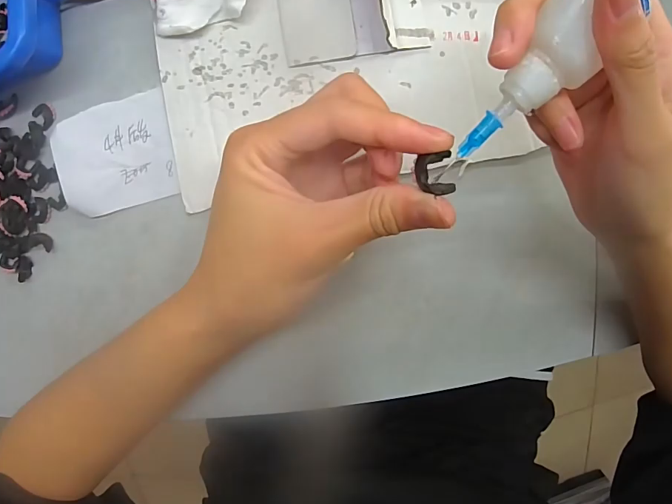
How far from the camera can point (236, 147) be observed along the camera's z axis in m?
0.169

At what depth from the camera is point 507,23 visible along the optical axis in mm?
120

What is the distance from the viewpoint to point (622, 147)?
0.128 metres

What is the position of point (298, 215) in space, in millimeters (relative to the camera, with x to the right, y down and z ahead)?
(-14, -13, 166)

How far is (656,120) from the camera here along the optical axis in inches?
4.54

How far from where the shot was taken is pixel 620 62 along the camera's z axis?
110 mm

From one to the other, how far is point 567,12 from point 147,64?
0.210 m

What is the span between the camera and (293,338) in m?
0.246

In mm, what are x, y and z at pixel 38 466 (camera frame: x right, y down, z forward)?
(-168, 124, 198)

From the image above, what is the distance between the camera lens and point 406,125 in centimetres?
14.2

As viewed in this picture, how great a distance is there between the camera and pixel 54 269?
238mm

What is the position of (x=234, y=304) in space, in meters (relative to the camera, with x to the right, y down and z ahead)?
(-0.040, 0.021, 0.174)

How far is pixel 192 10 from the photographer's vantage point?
8.17 inches
